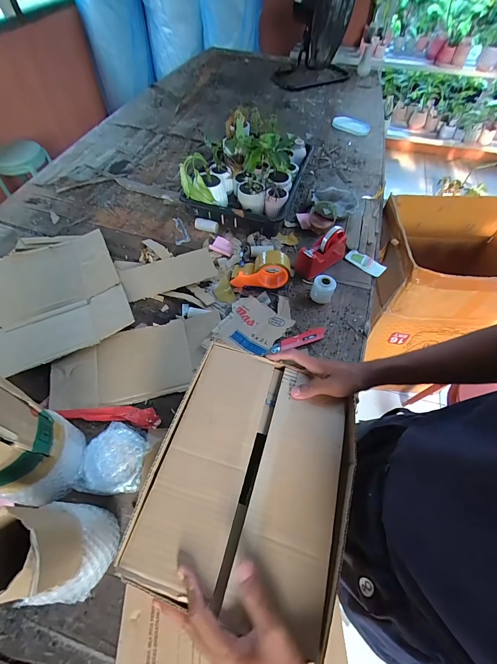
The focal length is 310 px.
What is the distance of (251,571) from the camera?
12.81 inches

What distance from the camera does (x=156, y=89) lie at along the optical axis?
60.75 inches

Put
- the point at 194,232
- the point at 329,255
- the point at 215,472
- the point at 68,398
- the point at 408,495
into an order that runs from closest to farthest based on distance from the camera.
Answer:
the point at 408,495 < the point at 215,472 < the point at 68,398 < the point at 329,255 < the point at 194,232

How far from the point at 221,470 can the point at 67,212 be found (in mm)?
983

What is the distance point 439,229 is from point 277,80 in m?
1.220

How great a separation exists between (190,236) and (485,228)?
3.615ft

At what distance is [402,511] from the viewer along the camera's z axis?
1.030 feet

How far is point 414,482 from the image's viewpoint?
1.005 feet

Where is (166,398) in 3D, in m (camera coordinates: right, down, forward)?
(-0.179, 0.144, 0.662)

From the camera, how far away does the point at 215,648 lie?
0.985 feet

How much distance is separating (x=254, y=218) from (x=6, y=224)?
2.532ft

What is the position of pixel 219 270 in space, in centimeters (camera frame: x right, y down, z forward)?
(-8.2, -17.0, 85.1)

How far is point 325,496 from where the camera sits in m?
0.417

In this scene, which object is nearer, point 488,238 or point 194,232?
point 194,232

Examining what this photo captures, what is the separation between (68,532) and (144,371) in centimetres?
33.4

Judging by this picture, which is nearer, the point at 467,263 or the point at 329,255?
the point at 329,255

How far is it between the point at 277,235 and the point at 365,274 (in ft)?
0.968

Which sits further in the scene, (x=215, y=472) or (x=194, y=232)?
(x=194, y=232)

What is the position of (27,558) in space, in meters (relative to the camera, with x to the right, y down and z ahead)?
(-0.243, 0.249, 0.336)

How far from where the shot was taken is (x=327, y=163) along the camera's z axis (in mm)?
1230

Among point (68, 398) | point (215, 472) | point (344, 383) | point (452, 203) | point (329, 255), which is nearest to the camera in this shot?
point (215, 472)

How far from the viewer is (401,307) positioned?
0.971m

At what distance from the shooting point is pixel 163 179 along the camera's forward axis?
3.662 ft
